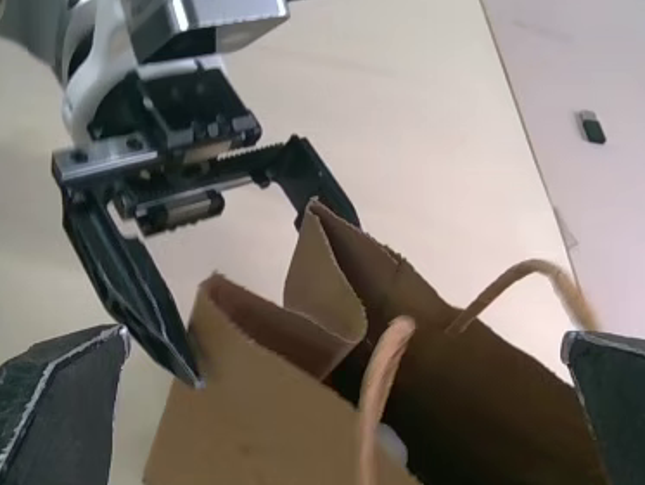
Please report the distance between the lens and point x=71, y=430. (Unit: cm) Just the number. 7.7
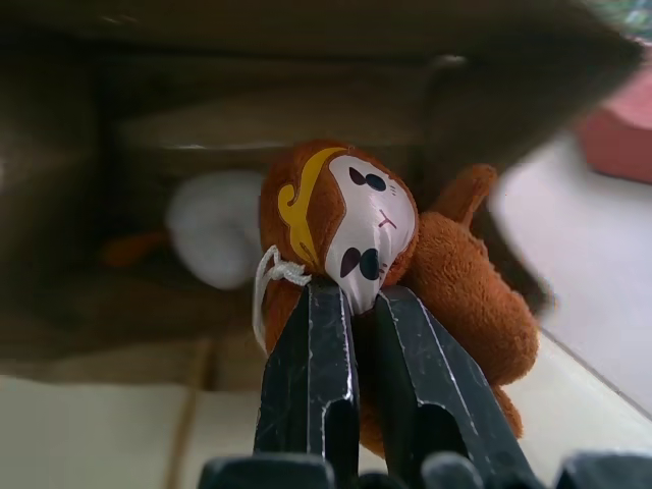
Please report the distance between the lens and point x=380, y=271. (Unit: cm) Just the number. 8.9
